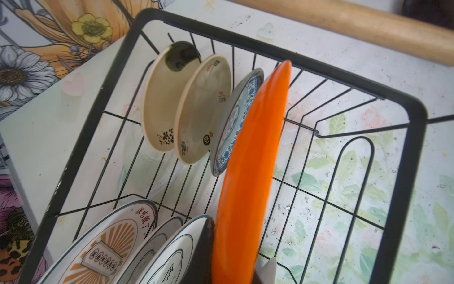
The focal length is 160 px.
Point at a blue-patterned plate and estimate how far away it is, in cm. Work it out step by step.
Pixel: (229, 126)
Edge pixels: (211, 170), (254, 69)
Size in the image = sqrt((254 - 211)**2 + (170 - 69)**2) = 110 px
True size ~ 12.5 cm
Depth = focal length * true size / size in the image = 160 * 12.5 / 110 = 18.2 cm
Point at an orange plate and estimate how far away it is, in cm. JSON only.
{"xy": [234, 223], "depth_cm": 5.9}
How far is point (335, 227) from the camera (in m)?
0.282
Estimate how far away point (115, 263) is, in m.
0.239
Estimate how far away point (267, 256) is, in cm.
28.4
